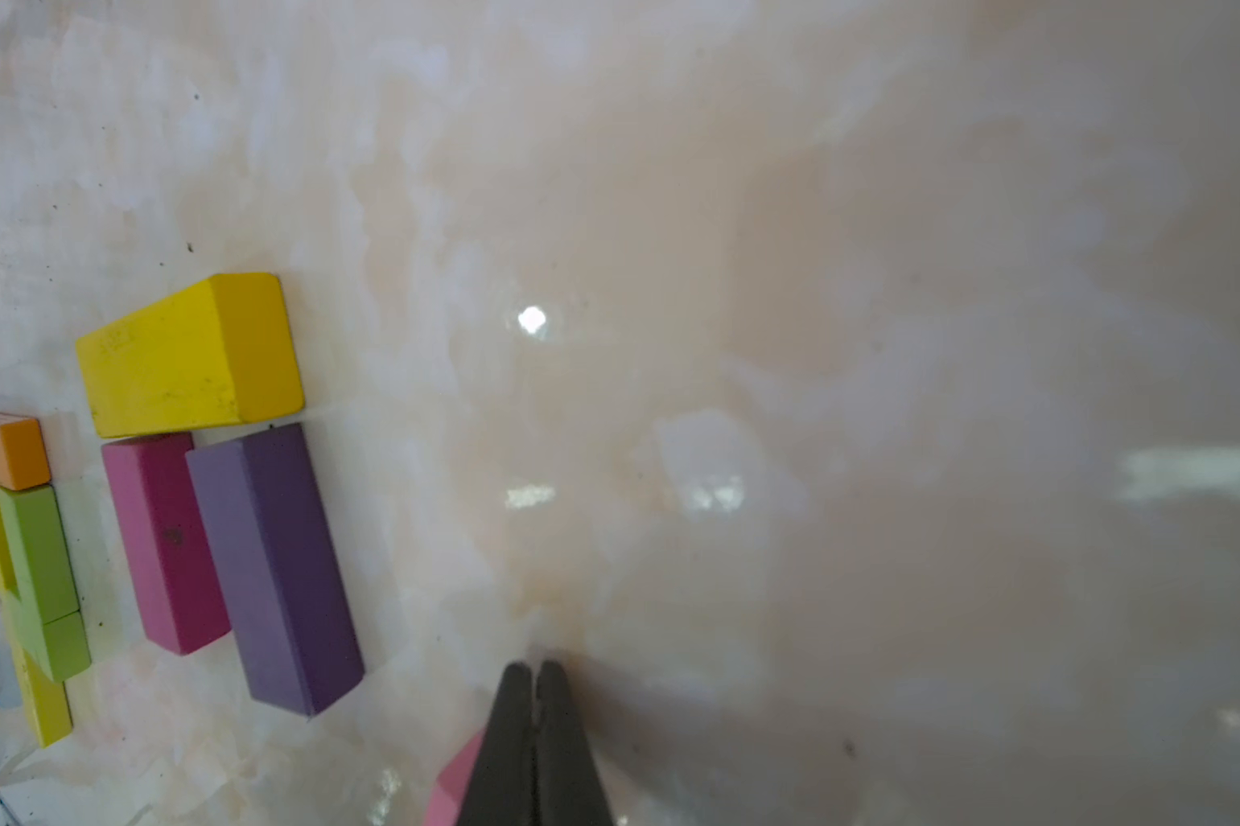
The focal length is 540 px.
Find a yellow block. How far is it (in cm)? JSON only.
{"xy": [193, 362], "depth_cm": 12.1}
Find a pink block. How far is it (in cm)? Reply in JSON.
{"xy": [177, 589], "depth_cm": 15.8}
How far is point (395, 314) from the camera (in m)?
0.11
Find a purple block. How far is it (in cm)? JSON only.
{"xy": [257, 489], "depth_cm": 11.8}
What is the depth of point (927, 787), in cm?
6.8
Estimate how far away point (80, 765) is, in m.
0.33
